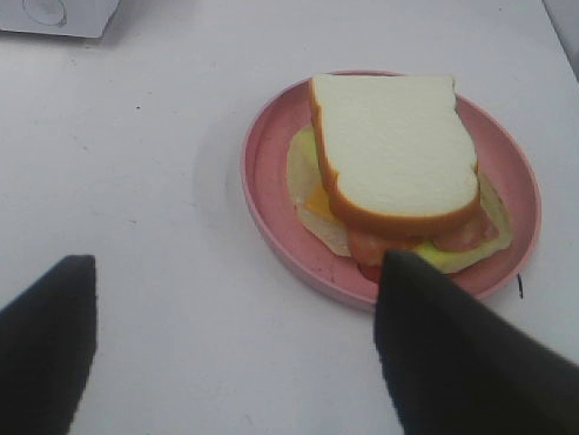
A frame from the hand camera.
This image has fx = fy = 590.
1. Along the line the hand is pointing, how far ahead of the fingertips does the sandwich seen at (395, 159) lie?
About 261 mm
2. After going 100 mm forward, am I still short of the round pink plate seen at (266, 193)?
Yes
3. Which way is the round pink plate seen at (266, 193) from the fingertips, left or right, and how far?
28 mm right
